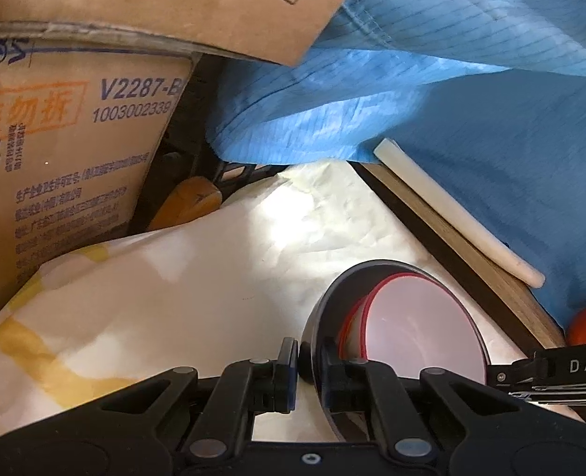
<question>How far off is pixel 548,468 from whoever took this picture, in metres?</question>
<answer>About 0.040 metres from the camera.</answer>
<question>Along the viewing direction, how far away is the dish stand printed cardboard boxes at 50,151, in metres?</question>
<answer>Estimated at 0.107 metres.</answer>
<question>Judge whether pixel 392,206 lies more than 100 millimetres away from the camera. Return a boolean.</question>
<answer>true</answer>
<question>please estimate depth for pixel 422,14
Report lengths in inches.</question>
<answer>The depth is 4.9 inches.</answer>
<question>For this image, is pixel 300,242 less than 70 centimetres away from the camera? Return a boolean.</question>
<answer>true</answer>
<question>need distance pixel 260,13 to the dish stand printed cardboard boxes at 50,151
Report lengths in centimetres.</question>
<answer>9.0 centimetres</answer>
